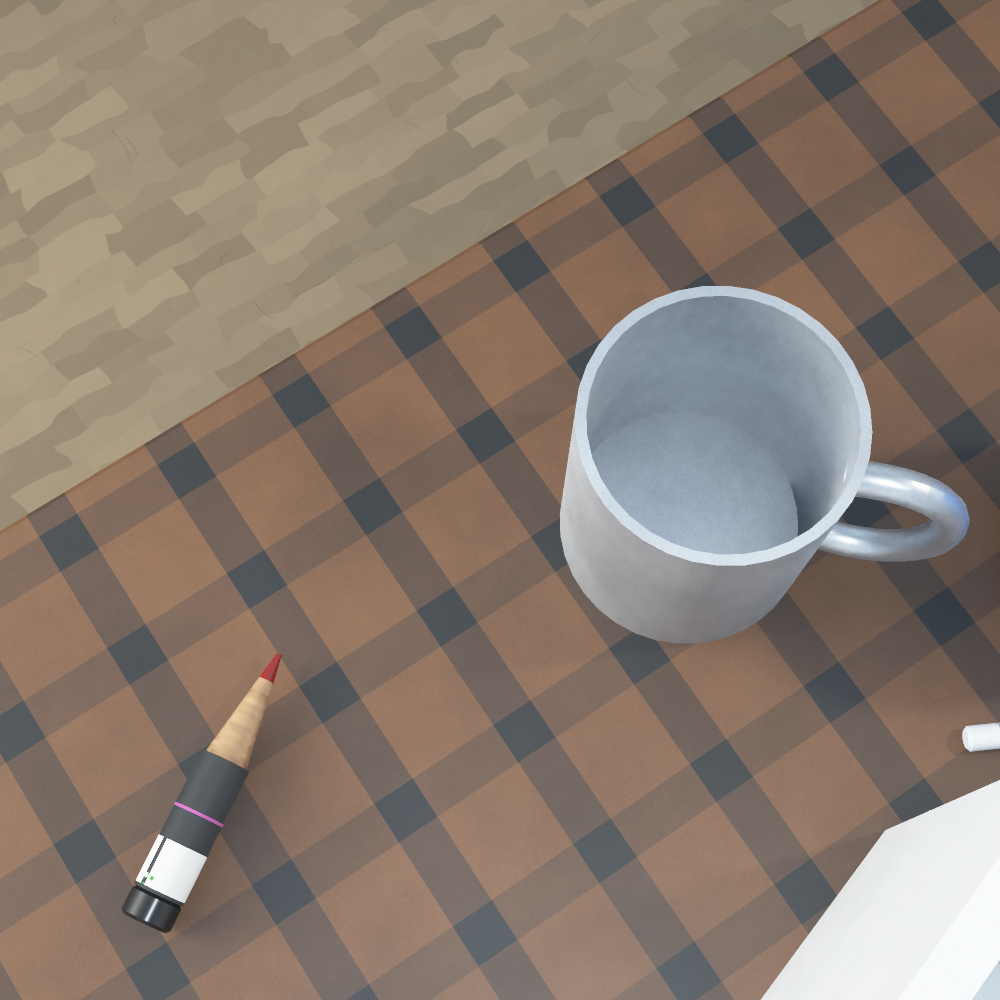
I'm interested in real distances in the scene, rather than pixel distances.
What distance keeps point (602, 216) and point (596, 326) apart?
40mm

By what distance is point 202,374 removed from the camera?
1.379 metres

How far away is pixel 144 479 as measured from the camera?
0.527 m

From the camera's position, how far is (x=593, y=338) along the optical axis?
542 millimetres

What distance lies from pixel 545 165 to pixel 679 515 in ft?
3.163

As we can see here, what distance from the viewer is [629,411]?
1.694 feet

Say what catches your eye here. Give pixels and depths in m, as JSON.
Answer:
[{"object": "marker", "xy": [199, 813], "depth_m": 0.481}]

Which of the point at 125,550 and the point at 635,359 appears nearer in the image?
the point at 635,359

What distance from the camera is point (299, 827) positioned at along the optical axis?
1.625 feet

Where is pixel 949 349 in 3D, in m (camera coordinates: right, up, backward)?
(0.147, 0.049, -0.542)

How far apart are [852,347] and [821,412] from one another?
0.267 feet

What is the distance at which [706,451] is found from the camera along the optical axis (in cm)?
52.7

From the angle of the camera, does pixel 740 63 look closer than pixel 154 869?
No

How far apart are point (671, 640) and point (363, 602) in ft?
0.316

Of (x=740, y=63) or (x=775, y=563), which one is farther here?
(x=740, y=63)

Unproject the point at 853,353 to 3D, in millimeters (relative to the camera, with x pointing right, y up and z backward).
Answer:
(116, 48, -541)

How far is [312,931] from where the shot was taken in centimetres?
48.6

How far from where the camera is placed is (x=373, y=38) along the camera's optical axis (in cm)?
147.4
